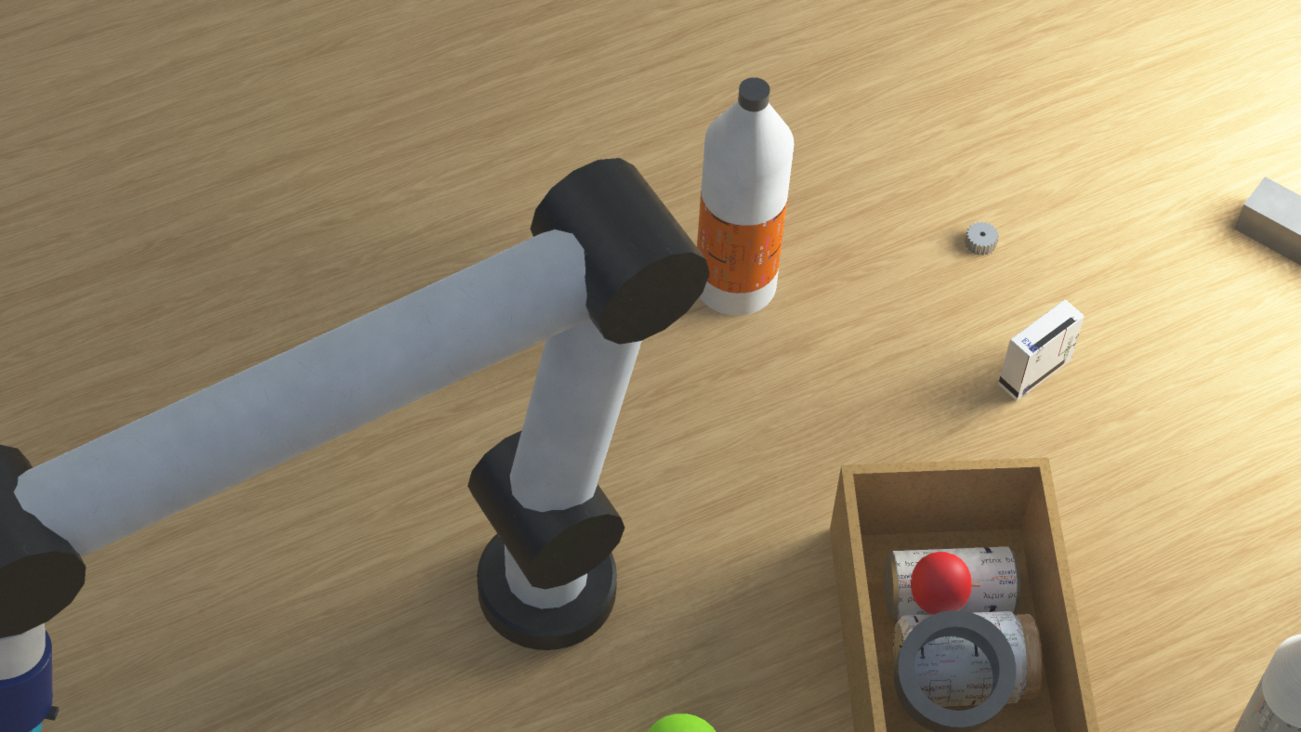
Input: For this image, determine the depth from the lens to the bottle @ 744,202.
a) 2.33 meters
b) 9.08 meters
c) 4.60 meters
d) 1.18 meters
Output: a) 2.33 meters
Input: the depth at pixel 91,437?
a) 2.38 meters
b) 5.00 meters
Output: a) 2.38 meters
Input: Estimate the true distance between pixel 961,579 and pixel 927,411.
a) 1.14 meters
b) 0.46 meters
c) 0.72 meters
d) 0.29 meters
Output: d) 0.29 meters
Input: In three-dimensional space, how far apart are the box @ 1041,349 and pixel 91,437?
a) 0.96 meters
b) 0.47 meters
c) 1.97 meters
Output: a) 0.96 meters
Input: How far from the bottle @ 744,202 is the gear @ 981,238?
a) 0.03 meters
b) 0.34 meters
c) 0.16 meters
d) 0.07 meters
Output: b) 0.34 meters
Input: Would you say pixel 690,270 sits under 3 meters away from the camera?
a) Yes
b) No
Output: a) Yes
